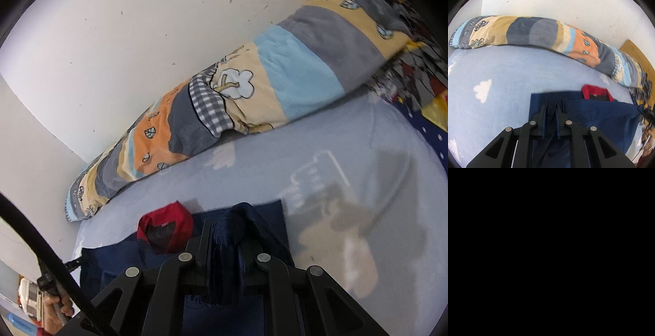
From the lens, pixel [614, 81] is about 42.6 centimeters away.
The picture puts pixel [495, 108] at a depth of 16.7 centimeters.
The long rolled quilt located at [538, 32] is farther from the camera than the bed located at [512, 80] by 5.0 centimeters.
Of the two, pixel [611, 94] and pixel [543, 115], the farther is pixel [611, 94].
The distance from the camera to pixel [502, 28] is 25.0 centimeters.
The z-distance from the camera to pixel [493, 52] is 28.0 centimeters.
